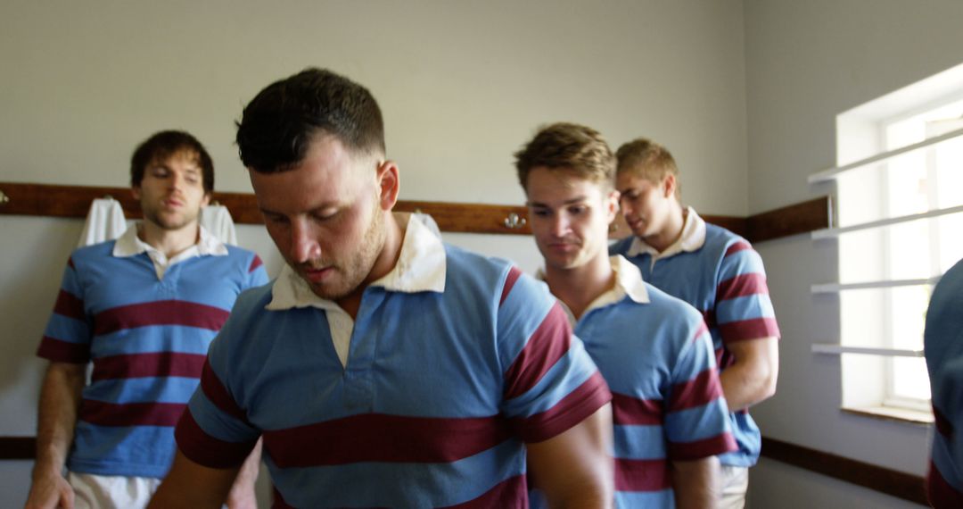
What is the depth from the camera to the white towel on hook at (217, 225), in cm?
251.2
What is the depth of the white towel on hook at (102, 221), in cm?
239.3
